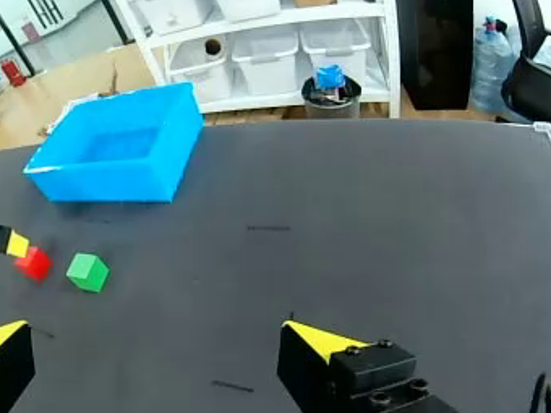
**Depth reading at point <123, 86>?
[A] 112.8cm [B] 237.3cm**
[B] 237.3cm

**Camera-to-point <410, 271> range?
[A] 41.3cm [B] 57.9cm [C] 29.4cm**
[C] 29.4cm

**Which of point <292, 68> and point <166, 308> is at the greater distance from the camera?
[A] point <166, 308> [B] point <292, 68>**
[B] point <292, 68>

**Is point <282, 60> more than 300cm from where the picture was taken?
[A] No [B] Yes**
[A] No

**Of point <216, 214> and point <345, 378>, which lies nearer to the camera?
[A] point <216, 214> [B] point <345, 378>**
[B] point <345, 378>

